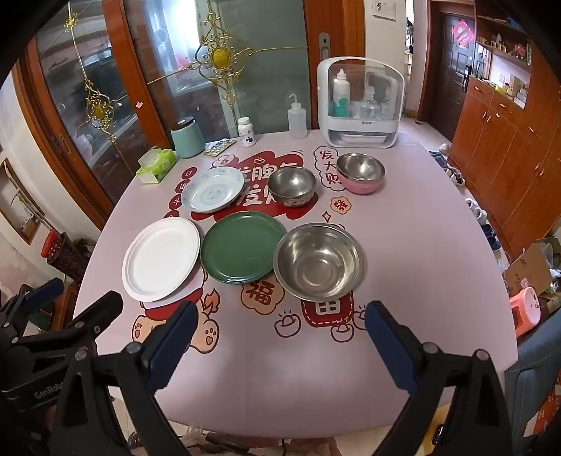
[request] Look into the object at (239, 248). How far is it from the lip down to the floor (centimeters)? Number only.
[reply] 1.3
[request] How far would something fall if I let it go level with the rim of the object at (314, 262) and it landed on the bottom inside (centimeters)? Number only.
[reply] 4.9
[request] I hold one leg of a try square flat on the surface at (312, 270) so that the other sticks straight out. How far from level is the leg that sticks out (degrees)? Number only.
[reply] 85
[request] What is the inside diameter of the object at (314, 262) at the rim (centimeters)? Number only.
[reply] 13.5
